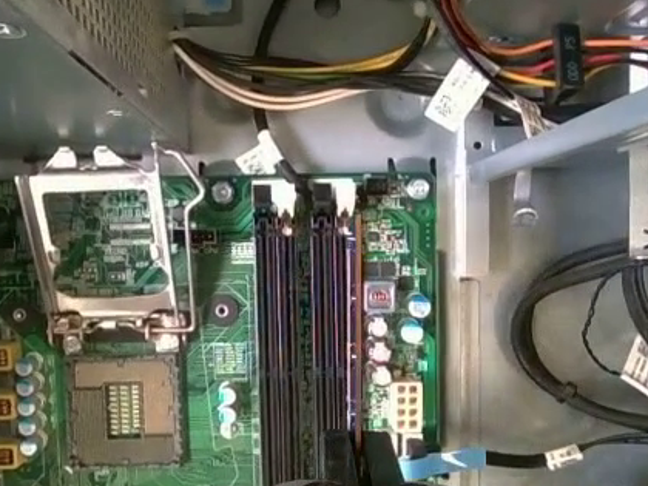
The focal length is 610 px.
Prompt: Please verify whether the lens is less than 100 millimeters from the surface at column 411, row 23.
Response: no

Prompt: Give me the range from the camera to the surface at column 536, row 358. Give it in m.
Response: That's 0.241 meters.

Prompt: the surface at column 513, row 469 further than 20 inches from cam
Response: no

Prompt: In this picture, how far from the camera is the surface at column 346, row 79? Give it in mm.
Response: It's 229 millimeters away.

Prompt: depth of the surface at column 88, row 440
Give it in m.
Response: The depth is 0.221 meters.

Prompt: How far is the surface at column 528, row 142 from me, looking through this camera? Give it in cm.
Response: I'd say 17.4 centimeters.

